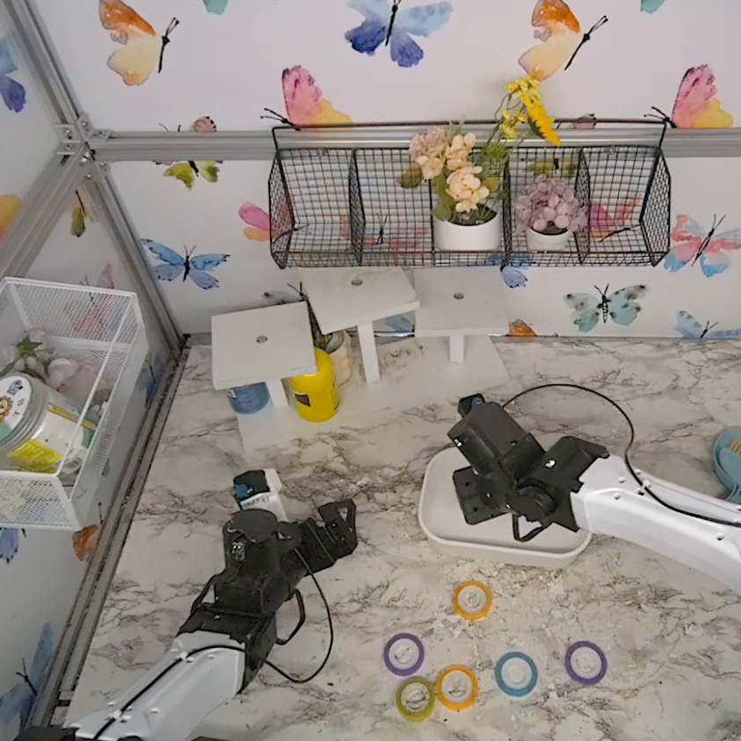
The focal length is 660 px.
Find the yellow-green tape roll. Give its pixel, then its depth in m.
(415, 716), 0.817 m
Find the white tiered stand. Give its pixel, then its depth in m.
(274, 345), 1.015 m
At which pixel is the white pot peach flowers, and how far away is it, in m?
(465, 179), 0.828 m
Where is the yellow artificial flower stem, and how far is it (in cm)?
(523, 104), 83.3 cm
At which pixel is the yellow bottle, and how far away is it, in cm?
(316, 398), 104.4 cm
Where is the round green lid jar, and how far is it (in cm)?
(12, 410), 64.3 cm
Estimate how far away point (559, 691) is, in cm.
84.3
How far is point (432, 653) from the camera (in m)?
0.872
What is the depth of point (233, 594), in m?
0.682
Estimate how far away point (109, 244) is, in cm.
106.5
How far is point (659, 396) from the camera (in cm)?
115.5
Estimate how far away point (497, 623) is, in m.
0.899
